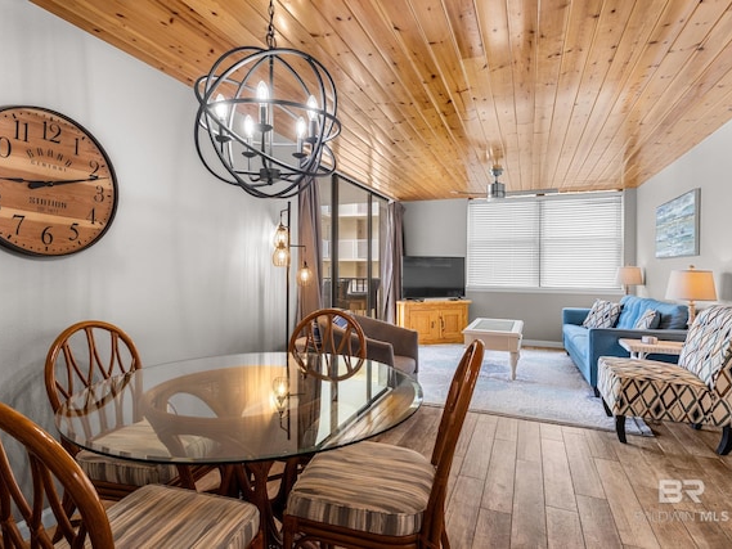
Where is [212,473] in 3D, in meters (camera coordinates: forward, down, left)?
(2.42, 1.16, 0.89)

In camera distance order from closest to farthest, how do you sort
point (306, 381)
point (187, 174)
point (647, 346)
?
1. point (306, 381)
2. point (187, 174)
3. point (647, 346)

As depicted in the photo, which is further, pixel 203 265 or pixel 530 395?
pixel 530 395

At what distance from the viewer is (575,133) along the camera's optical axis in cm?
368

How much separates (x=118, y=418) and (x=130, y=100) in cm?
178

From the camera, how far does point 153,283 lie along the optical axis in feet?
8.00

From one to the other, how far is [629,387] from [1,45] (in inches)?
153

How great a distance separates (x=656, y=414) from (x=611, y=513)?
39.8 inches

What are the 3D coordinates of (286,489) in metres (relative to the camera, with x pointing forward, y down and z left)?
(1.73, 0.89, 0.33)

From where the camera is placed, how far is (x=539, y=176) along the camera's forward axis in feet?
17.9

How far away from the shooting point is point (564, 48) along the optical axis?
2.23 m

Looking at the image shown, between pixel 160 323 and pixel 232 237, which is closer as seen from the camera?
pixel 160 323

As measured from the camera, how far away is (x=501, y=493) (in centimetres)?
228

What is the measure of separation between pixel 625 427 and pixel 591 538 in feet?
5.41

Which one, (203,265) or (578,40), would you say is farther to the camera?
(203,265)

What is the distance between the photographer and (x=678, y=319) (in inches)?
151

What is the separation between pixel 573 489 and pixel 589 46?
7.78 ft

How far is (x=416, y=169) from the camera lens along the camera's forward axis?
16.2 feet

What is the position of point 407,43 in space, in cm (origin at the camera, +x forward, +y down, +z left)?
(217, -120, -21)

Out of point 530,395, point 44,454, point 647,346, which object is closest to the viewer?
point 44,454

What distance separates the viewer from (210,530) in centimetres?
112

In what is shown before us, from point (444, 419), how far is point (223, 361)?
1278 mm

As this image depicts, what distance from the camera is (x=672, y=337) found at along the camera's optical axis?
140 inches
